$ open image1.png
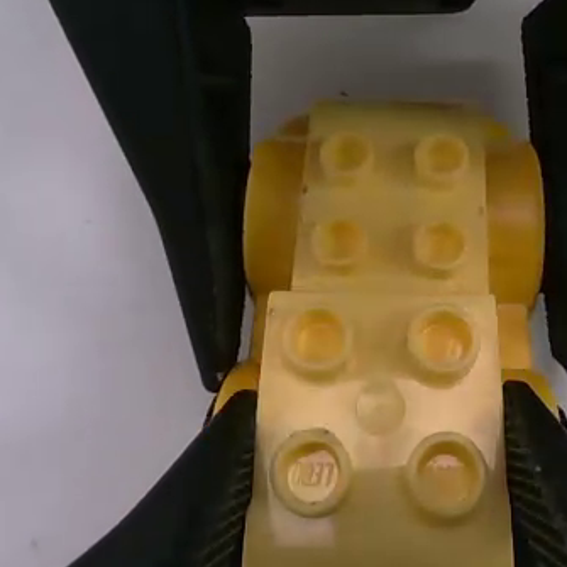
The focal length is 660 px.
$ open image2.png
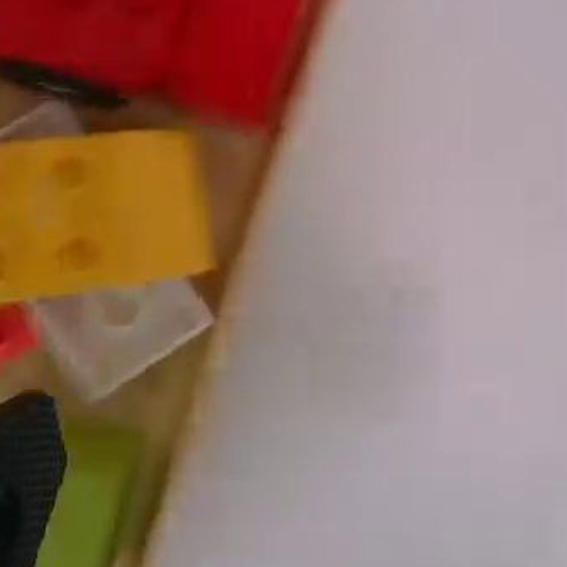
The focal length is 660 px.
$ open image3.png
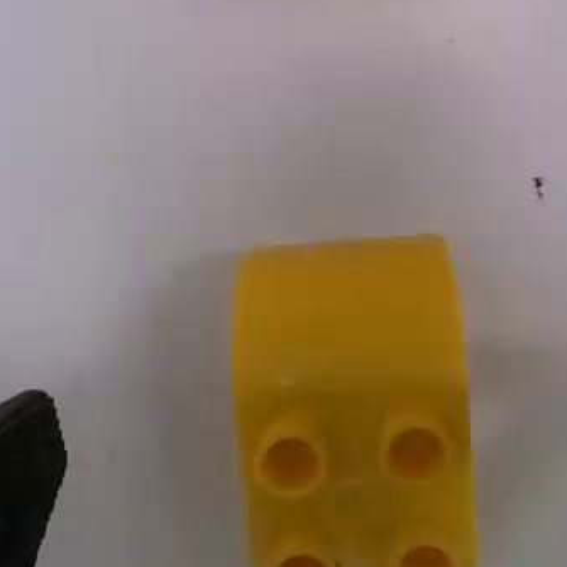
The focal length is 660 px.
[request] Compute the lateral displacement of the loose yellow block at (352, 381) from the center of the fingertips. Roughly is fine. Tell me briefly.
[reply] Probably 3mm to the left.
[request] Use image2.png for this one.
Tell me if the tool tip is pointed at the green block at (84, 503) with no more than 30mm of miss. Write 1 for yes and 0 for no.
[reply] 0
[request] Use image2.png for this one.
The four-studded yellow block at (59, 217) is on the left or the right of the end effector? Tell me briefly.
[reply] Left, judging by the image.
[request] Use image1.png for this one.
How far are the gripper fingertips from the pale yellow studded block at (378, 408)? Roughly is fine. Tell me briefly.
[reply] Around 13mm to the pale yellow studded block at (378, 408).
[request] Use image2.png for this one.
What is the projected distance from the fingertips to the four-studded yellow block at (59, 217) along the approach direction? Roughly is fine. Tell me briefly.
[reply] 46mm more.
